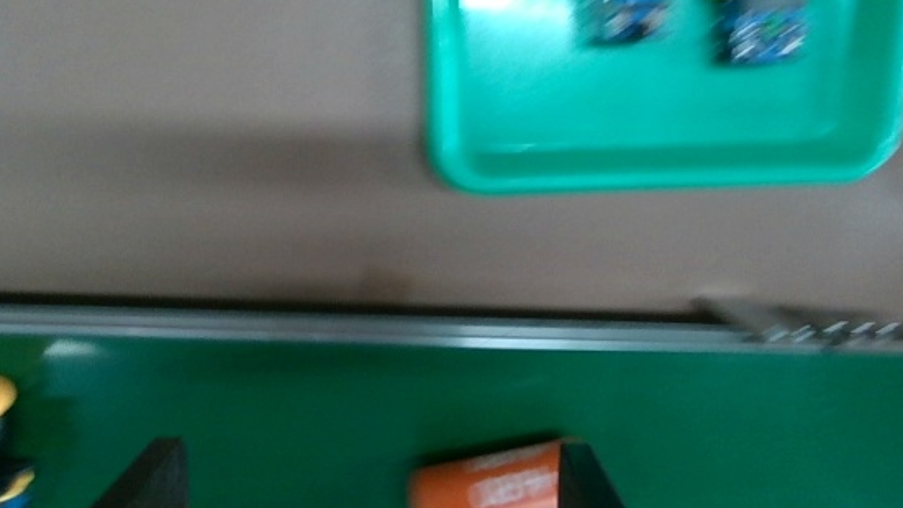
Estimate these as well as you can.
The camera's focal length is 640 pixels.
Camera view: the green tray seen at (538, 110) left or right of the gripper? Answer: right
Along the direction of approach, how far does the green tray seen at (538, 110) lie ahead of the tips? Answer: around 19.4 cm
